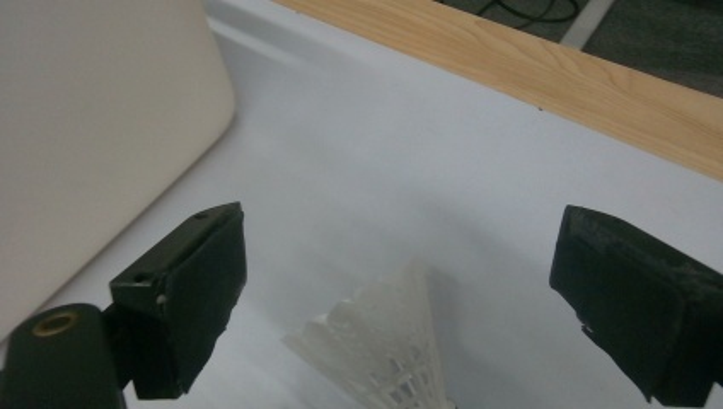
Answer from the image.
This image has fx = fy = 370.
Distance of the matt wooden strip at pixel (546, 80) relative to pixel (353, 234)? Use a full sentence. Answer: Going straight from pixel (353, 234) to the matt wooden strip at pixel (546, 80) covers 19.8 centimeters.
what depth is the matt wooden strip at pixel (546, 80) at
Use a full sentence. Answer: From where the picture was taken, the matt wooden strip at pixel (546, 80) is about 27.9 centimeters away.
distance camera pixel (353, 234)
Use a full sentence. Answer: Pixel (353, 234) appears at a camera distance of 20.0 centimeters.
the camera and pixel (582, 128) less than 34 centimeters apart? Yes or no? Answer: Yes.
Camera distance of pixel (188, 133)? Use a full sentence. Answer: Pixel (188, 133) appears at a camera distance of 20.0 centimeters.
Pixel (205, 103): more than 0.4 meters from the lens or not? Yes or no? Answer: No.
